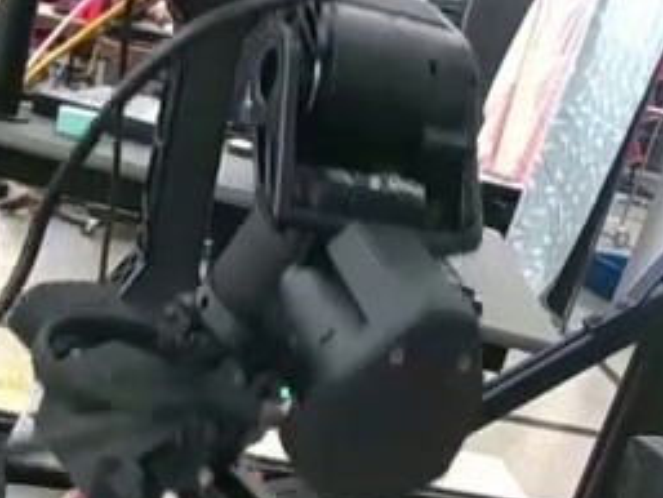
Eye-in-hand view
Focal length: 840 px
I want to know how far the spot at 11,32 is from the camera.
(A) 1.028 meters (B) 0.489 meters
(A)
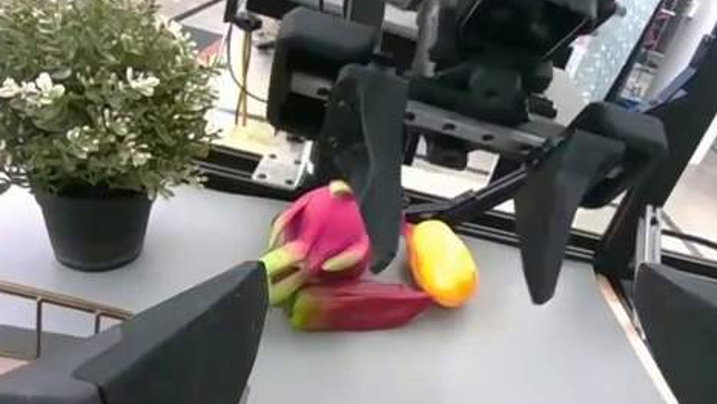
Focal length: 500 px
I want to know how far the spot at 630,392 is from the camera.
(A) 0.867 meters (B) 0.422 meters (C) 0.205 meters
(B)
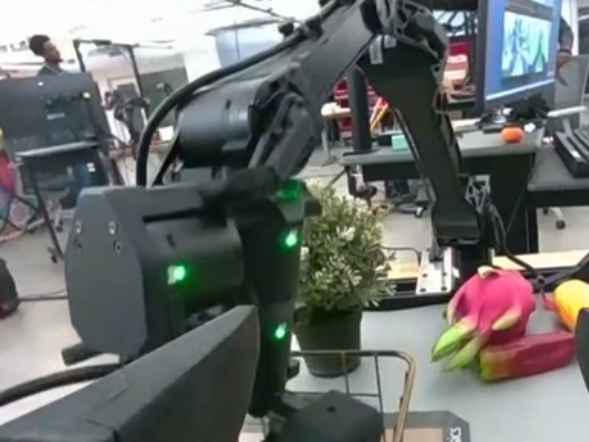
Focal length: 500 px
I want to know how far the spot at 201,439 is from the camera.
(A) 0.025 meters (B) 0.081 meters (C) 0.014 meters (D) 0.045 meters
(B)
